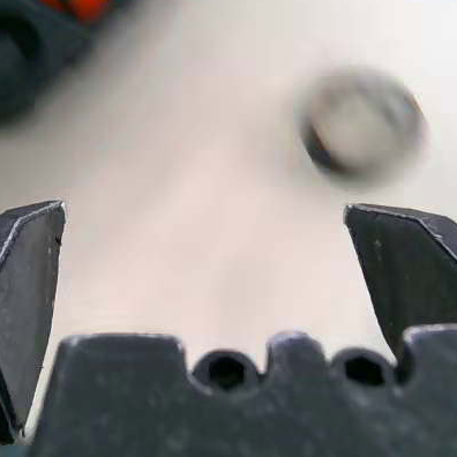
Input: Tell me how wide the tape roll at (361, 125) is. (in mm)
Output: approx. 57 millimetres
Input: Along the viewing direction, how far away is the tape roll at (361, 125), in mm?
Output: approx. 223 millimetres
